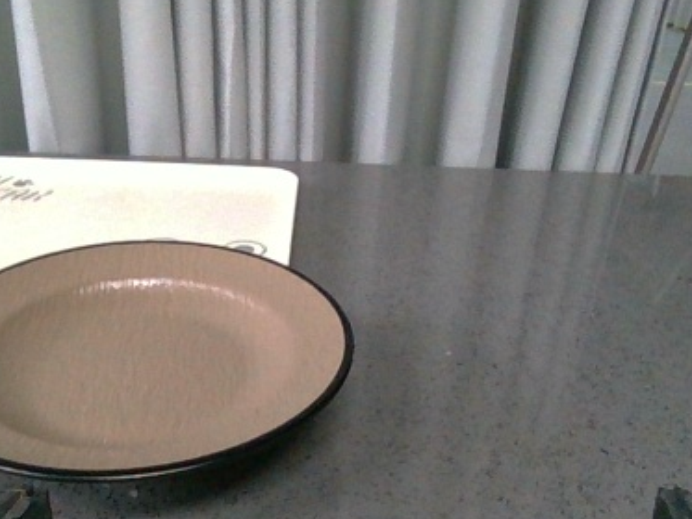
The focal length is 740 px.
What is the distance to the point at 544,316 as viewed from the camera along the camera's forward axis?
51.3cm

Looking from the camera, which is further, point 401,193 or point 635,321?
point 401,193

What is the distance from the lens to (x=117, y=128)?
0.799m

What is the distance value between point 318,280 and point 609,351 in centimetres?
20.0

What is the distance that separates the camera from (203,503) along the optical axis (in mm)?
320

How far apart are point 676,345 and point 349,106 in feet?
1.467

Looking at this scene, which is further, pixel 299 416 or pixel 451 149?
pixel 451 149

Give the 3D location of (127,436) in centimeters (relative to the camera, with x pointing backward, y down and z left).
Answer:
(-32.5, 8.1, 10.0)

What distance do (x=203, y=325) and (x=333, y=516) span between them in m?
0.147

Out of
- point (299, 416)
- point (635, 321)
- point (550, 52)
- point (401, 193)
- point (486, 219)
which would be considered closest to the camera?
point (299, 416)

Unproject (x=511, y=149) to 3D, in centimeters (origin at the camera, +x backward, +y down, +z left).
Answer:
(-83.6, -11.7, -17.6)

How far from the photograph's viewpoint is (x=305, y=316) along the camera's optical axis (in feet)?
1.316

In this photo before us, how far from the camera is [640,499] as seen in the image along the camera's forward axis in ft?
1.141

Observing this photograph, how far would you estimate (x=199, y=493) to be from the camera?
1.065ft

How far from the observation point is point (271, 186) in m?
0.705

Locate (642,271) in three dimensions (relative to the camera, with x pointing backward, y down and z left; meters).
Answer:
(-0.593, 0.011, -0.227)

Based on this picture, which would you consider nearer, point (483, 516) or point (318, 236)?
point (483, 516)

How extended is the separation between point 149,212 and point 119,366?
0.278 metres

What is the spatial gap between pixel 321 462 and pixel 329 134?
20.41 inches

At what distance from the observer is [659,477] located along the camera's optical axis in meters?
0.363

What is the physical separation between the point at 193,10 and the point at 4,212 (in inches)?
10.48

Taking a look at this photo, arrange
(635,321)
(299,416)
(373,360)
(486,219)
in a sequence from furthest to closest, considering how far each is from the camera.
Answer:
(486,219) → (635,321) → (373,360) → (299,416)

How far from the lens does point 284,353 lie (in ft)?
1.248
